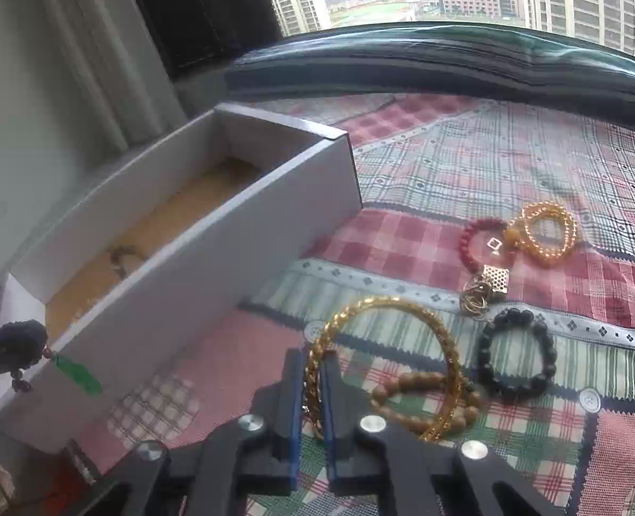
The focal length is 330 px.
Could you figure out which of the point at <375, 77> and the point at <77, 396> is farther away?
the point at <375, 77>
Say the depth of the point at <102, 268>. Use millimeters.
440 mm
depth from camera for the point at <225, 305>
Use millimeters.
316 mm
Camera distance of the point at <394, 343>? Use millimeters.
260 mm
